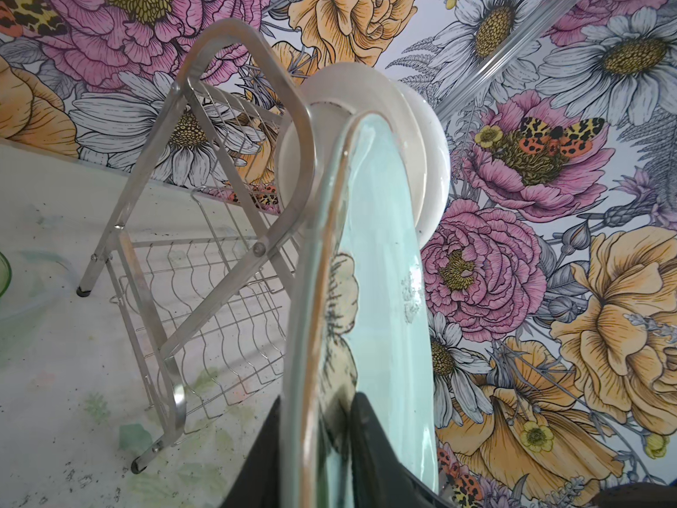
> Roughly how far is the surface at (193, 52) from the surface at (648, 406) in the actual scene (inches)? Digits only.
35.4
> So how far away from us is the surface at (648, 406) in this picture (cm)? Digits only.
60.5
